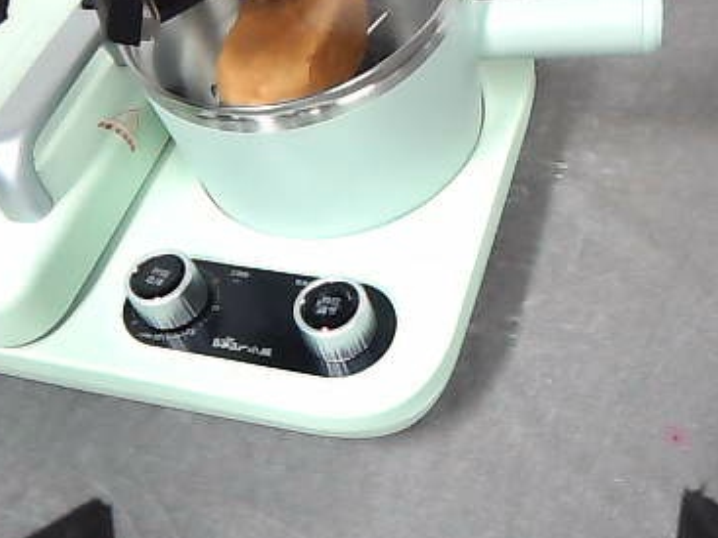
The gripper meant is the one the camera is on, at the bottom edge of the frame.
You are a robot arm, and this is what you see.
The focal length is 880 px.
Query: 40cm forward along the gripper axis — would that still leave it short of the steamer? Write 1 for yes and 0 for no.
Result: 0
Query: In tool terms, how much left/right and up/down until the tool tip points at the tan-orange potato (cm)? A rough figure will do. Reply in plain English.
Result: 4cm to the left and 5cm up, then it's aligned.
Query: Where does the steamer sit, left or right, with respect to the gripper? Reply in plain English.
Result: Left, as far as I can tell.
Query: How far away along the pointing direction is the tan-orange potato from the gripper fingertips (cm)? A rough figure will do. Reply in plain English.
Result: Close to 31cm.
